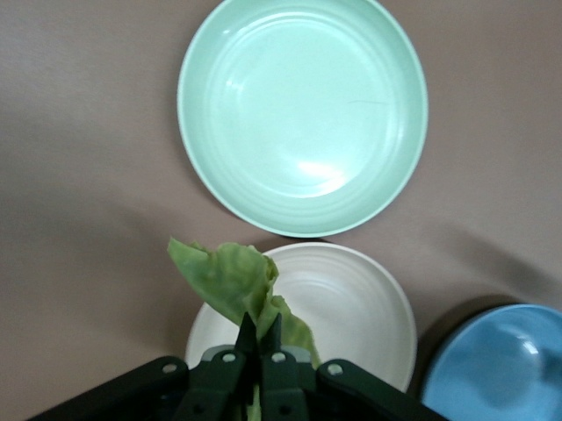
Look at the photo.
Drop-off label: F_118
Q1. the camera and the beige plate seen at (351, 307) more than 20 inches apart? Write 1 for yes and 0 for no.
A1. 0

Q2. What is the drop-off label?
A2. The drop-off label is F_118.

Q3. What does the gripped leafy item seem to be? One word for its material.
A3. Leaf

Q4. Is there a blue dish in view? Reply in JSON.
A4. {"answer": "yes"}

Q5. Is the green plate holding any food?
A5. No, it's empty.

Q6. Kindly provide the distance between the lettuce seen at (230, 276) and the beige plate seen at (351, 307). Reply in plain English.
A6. The distance of the lettuce seen at (230, 276) from the beige plate seen at (351, 307) is about 7.1 inches.

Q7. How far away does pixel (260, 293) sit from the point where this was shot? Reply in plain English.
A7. Pixel (260, 293) is at a depth of 5.9 inches.

